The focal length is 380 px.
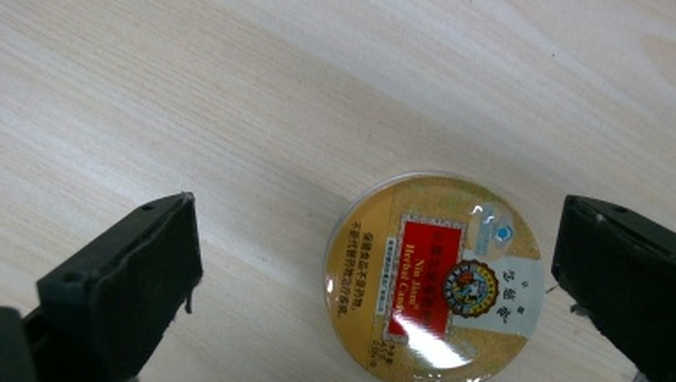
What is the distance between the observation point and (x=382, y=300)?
4.53 inches

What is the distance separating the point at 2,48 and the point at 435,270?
177 millimetres

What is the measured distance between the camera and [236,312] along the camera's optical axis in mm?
144

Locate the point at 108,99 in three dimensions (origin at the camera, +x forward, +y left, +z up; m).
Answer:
(0.144, 0.087, 0.035)

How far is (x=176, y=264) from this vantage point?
8.1cm

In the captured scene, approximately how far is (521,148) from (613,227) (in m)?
0.072

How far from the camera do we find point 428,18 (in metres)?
0.141

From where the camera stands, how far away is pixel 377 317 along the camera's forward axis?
0.379 feet

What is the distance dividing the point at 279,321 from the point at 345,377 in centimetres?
3.3

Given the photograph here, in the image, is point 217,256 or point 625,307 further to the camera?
point 217,256

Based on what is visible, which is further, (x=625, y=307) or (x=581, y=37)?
(x=581, y=37)

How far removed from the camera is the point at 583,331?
142 mm

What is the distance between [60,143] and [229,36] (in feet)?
0.249

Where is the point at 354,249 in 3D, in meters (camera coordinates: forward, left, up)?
(0.115, -0.005, -0.017)

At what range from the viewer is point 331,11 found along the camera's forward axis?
14.2cm

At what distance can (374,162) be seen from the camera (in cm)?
14.2

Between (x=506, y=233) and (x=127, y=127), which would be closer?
(x=506, y=233)
